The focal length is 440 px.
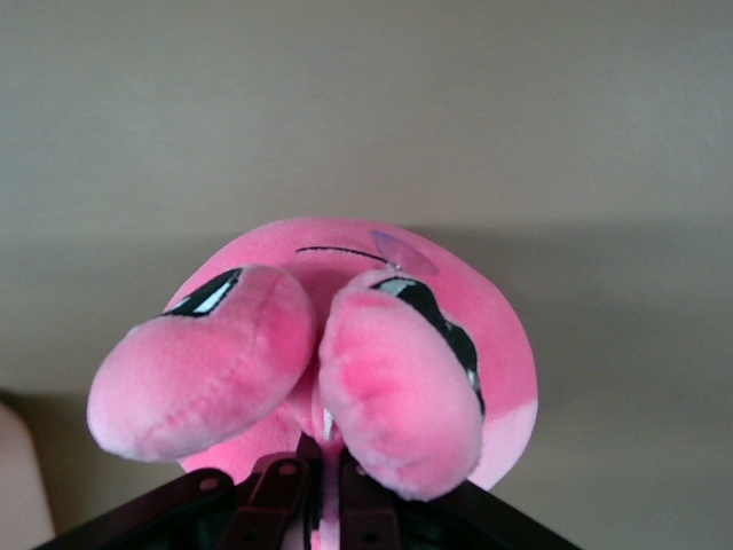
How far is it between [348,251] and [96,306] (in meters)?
0.245

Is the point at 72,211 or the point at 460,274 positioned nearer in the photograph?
the point at 460,274

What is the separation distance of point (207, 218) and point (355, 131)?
4.48 inches

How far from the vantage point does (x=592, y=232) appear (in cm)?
28.5

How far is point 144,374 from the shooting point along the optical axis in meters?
0.097

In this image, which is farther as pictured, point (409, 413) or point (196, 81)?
point (196, 81)

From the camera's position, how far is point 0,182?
29.8 centimetres

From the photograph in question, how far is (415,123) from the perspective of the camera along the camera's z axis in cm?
27.7

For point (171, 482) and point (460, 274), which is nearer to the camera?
point (171, 482)

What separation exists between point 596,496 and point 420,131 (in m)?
0.291

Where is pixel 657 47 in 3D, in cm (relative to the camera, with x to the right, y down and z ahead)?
(17.2, -13.6, 26.1)

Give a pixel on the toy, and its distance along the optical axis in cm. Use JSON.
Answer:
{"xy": [343, 344], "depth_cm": 10.6}

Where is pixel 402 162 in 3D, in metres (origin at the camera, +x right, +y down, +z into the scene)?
(0.021, -0.073, 0.283)

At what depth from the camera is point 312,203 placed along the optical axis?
29.1 centimetres

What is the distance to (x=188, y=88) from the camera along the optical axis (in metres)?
0.280

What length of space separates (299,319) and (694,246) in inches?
11.23

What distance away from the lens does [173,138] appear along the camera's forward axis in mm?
287

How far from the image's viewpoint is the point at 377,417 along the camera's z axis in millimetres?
96
